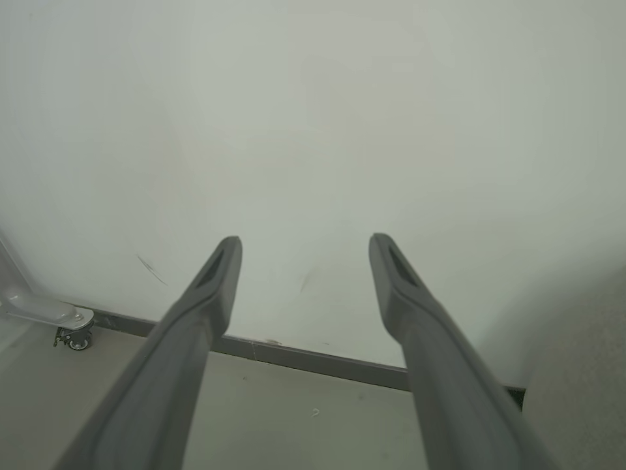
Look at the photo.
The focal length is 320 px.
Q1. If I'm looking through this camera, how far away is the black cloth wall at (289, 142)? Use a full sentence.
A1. I don't see the black cloth wall anywhere in the frame.

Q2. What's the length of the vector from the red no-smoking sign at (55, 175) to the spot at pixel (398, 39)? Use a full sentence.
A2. I don't see a red no-smoking sign.

Q3. Point to a pale wall, then give the depth in centimeters.
A3. (289, 98), 30.6 cm

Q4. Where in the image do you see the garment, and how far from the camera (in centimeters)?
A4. I can't spot any garment.

Q5. Pick the nearer of the spot at pixel (353, 281) and the small castor. Use a full sentence.
A5. Depth-wise, of the spot at pixel (353, 281) and the small castor, the nearer is the spot at pixel (353, 281).

